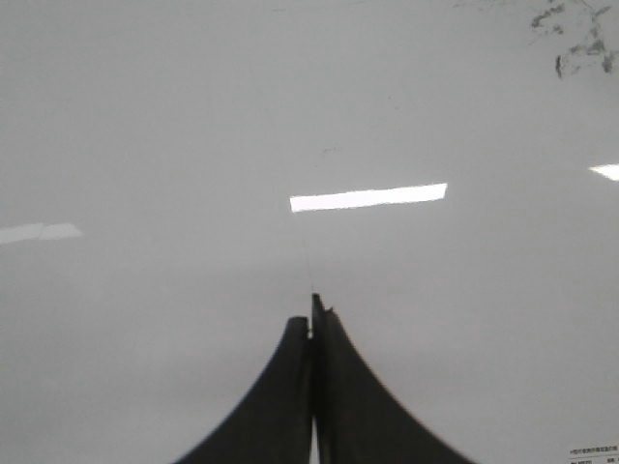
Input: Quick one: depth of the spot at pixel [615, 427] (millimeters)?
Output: 313
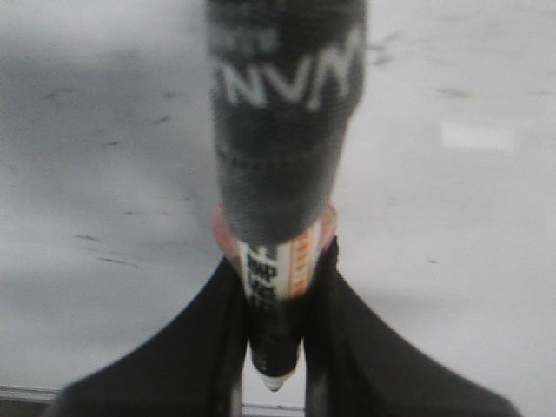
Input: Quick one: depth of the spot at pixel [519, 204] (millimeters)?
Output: 117
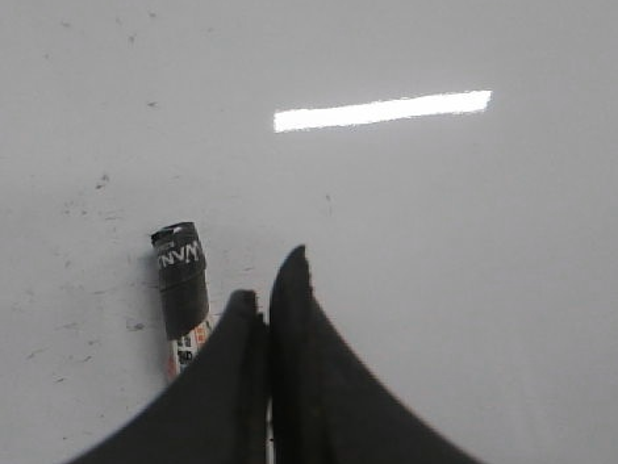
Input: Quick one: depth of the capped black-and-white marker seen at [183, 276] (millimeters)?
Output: 263
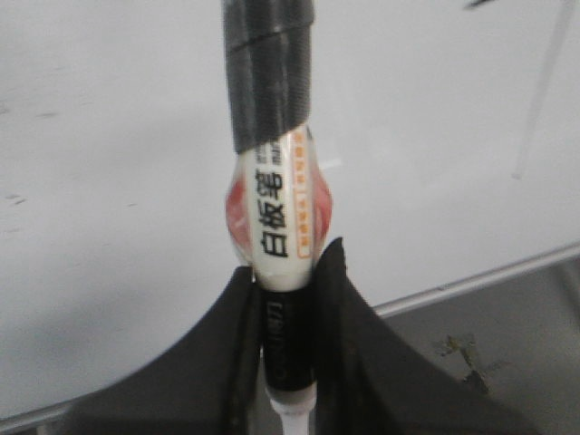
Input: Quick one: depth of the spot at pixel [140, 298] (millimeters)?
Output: 295
